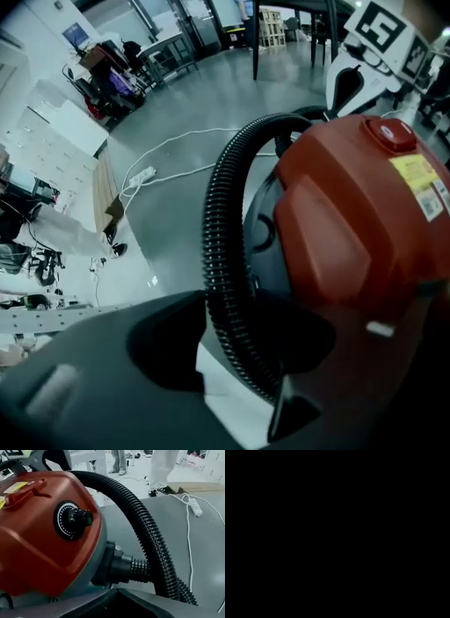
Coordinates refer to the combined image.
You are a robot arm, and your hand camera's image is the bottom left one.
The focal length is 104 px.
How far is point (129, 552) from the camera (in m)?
0.528
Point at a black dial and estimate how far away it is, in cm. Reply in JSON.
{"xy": [69, 519], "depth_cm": 11.3}
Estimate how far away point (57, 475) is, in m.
0.127
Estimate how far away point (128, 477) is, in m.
1.964
